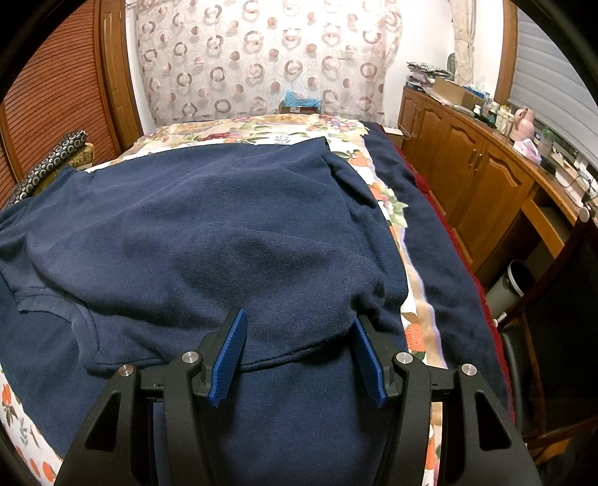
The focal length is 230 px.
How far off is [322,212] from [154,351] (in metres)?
0.143

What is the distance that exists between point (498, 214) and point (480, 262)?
283mm

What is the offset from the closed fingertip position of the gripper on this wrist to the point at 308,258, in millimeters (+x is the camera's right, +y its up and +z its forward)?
(4, 35, 1)

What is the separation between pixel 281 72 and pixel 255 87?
26.1 cm

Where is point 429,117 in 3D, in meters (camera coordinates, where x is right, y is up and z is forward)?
(0.952, 1.010, 1.302)

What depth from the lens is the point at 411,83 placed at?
1.427 metres

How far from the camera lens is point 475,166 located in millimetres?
953

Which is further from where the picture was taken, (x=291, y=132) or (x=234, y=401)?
(x=291, y=132)

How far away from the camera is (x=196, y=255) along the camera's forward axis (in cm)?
13.0

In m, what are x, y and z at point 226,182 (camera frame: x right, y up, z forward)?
(-0.057, 0.058, 0.176)

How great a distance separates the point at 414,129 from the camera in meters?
1.561

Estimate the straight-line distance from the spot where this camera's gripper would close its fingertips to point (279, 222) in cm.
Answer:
6.9

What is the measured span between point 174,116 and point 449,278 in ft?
7.847

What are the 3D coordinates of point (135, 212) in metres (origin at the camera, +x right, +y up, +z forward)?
(-0.135, 0.036, 0.160)

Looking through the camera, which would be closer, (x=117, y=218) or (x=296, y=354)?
(x=296, y=354)

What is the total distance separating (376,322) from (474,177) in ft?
4.413

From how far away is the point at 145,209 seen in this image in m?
0.160

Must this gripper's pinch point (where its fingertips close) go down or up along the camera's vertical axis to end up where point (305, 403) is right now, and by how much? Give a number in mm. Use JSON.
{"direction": "down", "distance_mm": 35}

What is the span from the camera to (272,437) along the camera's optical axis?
3.45 inches

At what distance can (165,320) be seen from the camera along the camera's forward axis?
11.8cm

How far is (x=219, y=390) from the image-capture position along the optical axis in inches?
2.64

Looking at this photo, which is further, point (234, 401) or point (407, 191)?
point (407, 191)

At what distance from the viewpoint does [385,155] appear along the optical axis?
2.882 ft

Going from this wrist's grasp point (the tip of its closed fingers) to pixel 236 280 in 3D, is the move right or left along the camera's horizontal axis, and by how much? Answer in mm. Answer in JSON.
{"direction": "left", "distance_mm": 35}

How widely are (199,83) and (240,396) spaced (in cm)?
227.7

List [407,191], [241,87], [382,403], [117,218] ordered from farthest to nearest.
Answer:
[241,87], [407,191], [117,218], [382,403]

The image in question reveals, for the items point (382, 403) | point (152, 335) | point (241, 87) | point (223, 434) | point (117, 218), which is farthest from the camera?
point (241, 87)
